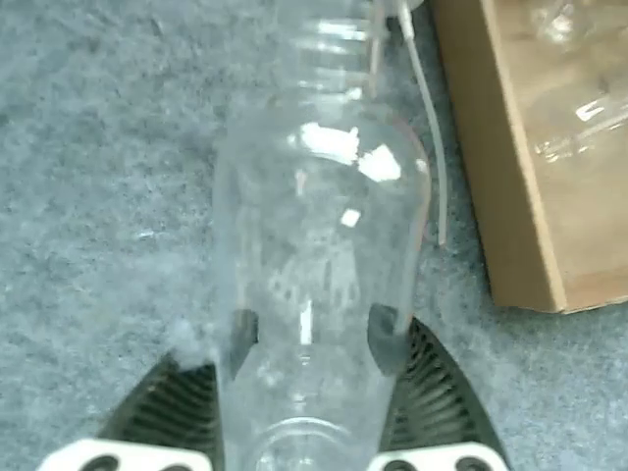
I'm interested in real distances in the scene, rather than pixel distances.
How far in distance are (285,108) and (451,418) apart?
0.421 feet

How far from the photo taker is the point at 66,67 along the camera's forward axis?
17.5cm

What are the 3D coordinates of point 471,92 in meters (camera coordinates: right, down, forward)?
(0.061, -0.059, 0.185)

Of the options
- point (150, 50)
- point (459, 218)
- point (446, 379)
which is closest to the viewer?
point (446, 379)

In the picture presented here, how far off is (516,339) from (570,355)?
2.9 centimetres

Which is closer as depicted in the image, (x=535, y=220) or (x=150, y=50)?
(x=535, y=220)

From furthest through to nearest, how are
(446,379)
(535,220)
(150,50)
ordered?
1. (150,50)
2. (535,220)
3. (446,379)

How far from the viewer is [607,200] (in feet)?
0.70

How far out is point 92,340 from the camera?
0.17 metres

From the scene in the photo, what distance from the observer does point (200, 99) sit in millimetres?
184

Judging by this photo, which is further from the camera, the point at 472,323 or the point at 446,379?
the point at 472,323

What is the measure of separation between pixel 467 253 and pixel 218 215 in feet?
0.37

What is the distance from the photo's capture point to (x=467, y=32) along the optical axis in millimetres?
180

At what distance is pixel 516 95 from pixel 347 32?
0.283ft

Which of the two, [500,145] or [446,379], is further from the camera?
[500,145]

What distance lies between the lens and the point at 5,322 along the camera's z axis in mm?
165

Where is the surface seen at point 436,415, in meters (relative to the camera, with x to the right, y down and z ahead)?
(0.021, 0.034, 0.084)

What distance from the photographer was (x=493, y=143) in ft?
0.58

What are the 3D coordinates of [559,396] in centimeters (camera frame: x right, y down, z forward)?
(10.9, 7.5, 20.6)

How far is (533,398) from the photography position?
0.668ft

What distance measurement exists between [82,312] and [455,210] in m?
0.16

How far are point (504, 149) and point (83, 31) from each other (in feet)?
0.56

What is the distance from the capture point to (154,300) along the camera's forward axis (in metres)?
0.18
